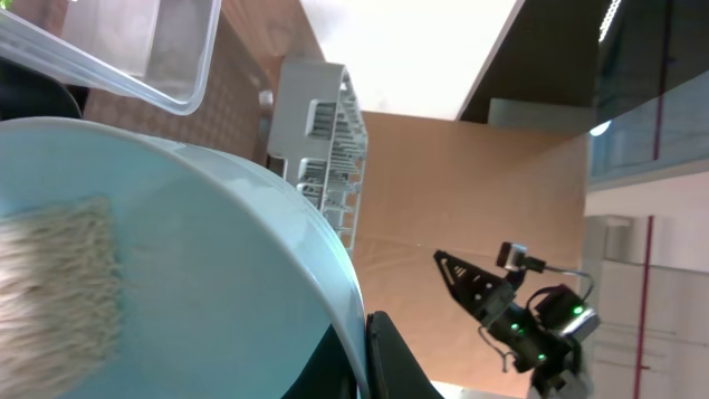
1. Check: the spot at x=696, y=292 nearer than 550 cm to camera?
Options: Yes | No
Yes
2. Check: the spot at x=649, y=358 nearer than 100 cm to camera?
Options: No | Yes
No
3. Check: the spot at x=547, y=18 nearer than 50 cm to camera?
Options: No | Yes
No
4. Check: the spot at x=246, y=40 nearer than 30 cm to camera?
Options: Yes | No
No
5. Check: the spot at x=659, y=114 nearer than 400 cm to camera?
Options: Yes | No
Yes
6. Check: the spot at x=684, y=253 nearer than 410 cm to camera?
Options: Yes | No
Yes
